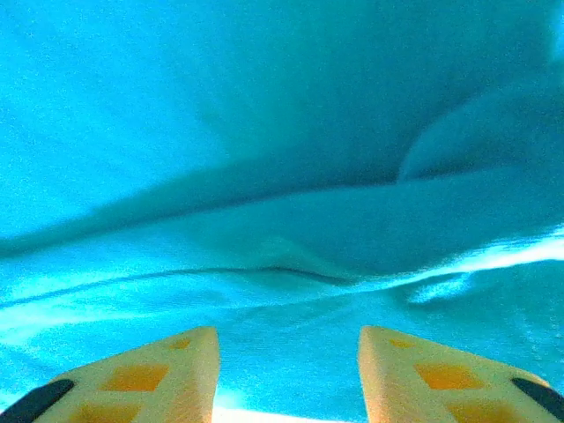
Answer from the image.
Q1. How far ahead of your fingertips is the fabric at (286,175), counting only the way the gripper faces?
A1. 32 mm forward.

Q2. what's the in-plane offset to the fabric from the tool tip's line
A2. 0 mm to the left and 36 mm up to line up with the fabric.

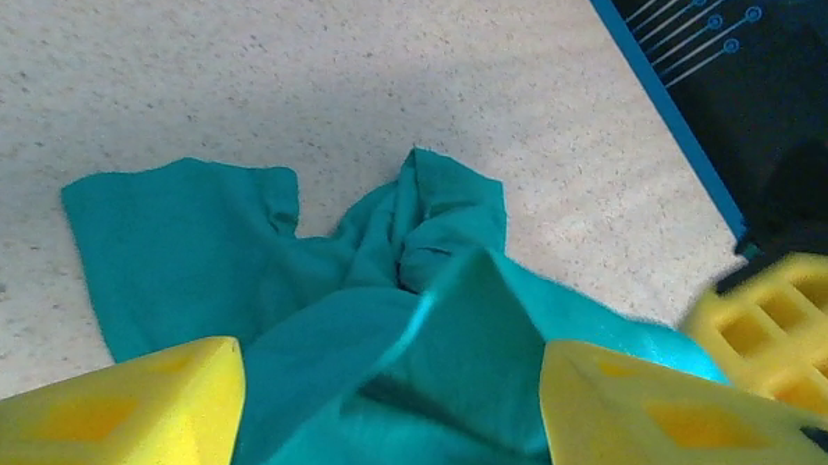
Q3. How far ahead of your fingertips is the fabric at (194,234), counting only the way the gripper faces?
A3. 226 mm forward.

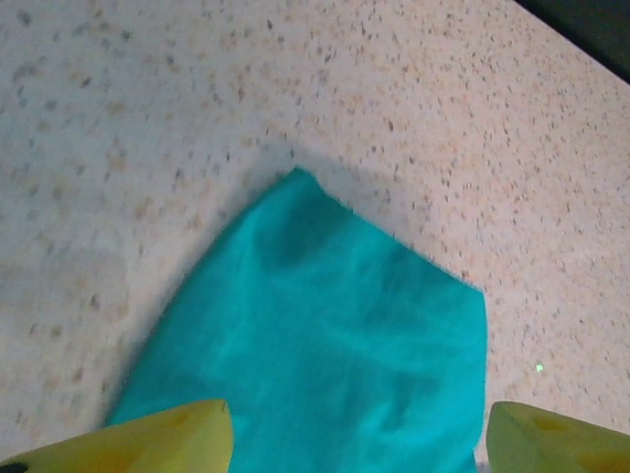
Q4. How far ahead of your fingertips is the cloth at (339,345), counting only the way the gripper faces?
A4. 63 mm forward.

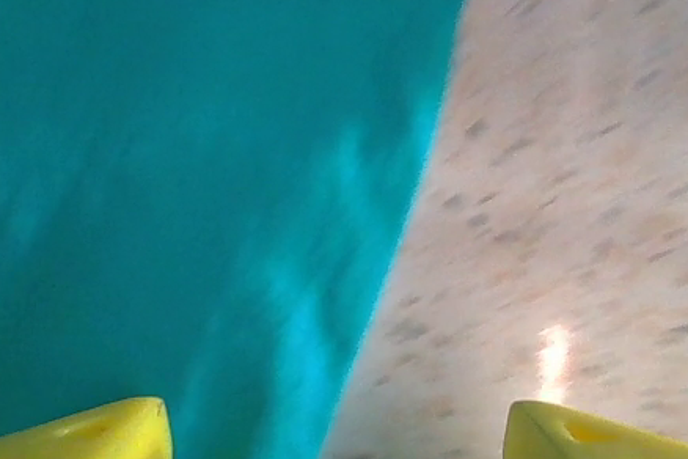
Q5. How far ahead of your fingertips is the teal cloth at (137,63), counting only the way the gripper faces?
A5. 60 mm forward.

